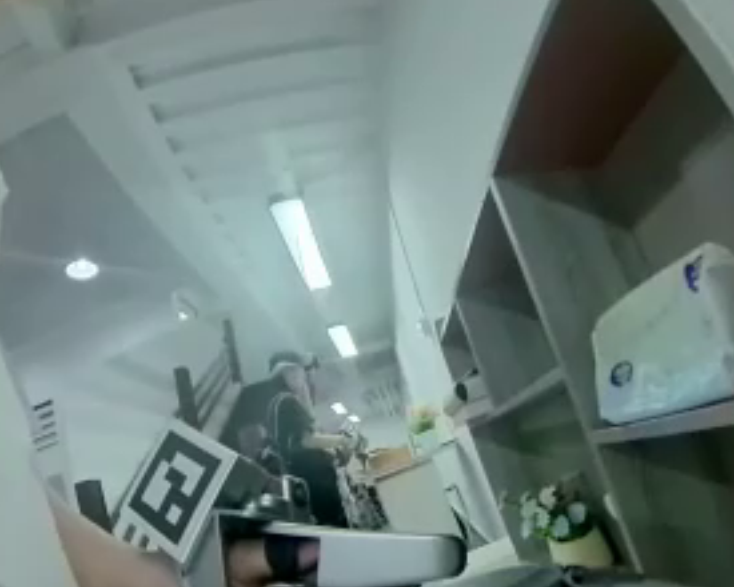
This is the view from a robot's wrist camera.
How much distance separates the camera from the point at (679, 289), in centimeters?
20
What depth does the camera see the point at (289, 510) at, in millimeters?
247
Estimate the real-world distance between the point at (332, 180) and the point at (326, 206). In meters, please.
0.26
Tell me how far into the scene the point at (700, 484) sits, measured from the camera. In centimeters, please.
25
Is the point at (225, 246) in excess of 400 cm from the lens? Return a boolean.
false
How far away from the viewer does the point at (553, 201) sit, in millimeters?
381
